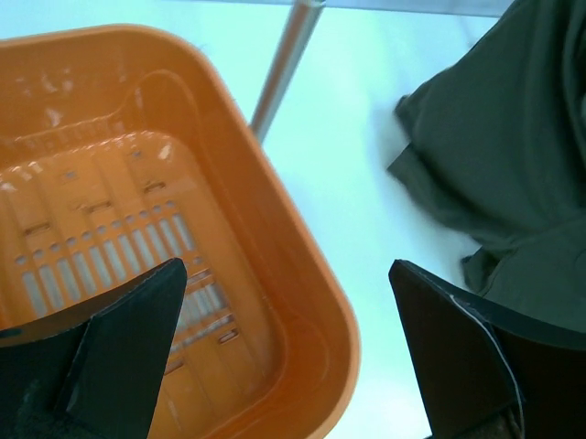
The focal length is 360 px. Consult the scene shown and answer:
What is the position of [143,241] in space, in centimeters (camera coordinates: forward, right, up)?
(40.5, -17.2, -2.2)

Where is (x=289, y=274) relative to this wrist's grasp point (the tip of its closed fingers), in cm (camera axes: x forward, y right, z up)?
(19.4, -0.2, -3.1)

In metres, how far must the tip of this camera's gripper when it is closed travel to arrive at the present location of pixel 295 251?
0.167

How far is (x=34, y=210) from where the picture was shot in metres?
0.382

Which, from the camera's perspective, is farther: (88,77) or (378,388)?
(378,388)

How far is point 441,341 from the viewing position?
0.336 ft

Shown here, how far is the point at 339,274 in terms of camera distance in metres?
0.474

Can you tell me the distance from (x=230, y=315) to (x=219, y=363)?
0.170 ft

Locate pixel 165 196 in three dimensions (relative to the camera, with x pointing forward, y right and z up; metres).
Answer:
(0.429, -0.155, 0.032)

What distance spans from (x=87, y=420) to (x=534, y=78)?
47.2 cm

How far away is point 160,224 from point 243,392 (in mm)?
209

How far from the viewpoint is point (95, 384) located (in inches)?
3.20

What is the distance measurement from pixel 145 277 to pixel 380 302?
1.321ft

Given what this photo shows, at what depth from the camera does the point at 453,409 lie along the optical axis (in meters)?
0.095

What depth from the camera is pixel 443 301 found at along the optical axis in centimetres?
10.0

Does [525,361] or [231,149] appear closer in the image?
[525,361]

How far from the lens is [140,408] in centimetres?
10.5

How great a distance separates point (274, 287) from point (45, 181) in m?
0.281

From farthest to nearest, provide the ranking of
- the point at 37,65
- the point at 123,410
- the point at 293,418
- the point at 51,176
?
the point at 51,176 → the point at 37,65 → the point at 293,418 → the point at 123,410

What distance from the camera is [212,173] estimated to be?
42.4 cm

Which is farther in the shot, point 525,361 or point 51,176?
point 51,176

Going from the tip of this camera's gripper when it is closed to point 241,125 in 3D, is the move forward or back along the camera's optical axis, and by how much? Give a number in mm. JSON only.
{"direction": "forward", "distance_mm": 168}

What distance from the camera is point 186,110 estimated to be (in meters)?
0.396

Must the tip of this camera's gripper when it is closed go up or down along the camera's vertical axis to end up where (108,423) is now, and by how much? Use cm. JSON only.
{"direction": "down", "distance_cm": 3.0}

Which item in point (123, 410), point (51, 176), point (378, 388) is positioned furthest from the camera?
point (378, 388)

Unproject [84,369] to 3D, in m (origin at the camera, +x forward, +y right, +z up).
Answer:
(0.077, -0.046, -0.032)

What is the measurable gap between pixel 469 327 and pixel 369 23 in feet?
2.367
